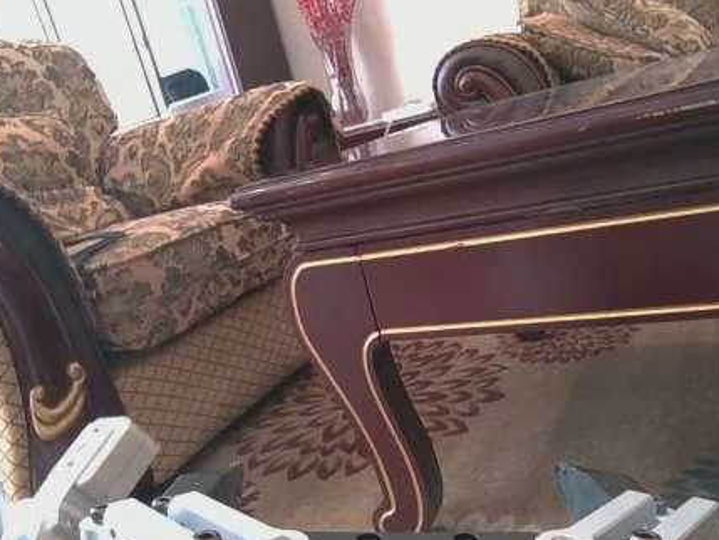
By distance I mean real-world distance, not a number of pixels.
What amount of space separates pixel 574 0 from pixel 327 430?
134.3 cm

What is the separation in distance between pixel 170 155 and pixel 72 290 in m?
0.739

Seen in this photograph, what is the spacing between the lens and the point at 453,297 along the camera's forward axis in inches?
28.00

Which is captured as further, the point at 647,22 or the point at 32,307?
the point at 647,22

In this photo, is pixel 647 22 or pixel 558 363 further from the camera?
pixel 647 22

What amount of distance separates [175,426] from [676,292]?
0.887 metres

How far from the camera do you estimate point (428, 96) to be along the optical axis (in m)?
2.882

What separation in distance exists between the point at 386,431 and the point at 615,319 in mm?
325

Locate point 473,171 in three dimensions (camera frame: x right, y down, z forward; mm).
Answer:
(109, -92, 633)

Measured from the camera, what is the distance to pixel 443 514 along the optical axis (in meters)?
0.914

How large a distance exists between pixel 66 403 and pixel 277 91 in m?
0.880

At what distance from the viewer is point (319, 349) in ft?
2.676

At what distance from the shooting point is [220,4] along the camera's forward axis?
2782 mm

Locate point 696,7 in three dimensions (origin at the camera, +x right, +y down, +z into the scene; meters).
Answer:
(1.031, -0.801, 2.047)

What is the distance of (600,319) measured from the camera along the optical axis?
2.103 ft

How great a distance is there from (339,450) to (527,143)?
762 mm

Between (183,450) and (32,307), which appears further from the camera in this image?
(183,450)

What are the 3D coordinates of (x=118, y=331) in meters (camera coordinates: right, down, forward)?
(-0.393, 0.101, 1.068)

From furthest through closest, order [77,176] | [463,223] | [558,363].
[77,176], [558,363], [463,223]

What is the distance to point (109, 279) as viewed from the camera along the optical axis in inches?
41.52

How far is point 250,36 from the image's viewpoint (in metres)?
2.932

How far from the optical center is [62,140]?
164.4cm

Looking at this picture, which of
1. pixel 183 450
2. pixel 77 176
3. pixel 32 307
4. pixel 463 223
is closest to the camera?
pixel 463 223
